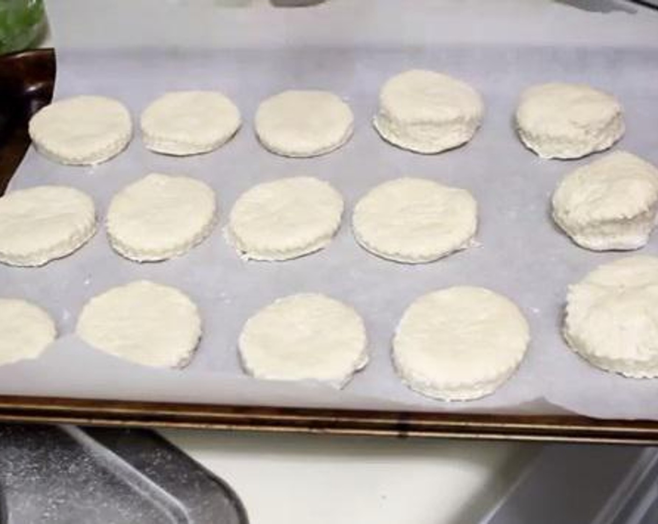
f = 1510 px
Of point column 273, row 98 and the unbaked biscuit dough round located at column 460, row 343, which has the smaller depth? The unbaked biscuit dough round located at column 460, row 343.
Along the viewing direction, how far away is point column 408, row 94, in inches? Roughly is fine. 34 in.
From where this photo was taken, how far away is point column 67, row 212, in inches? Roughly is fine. 32 in.
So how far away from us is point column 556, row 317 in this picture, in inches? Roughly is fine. 29 in.
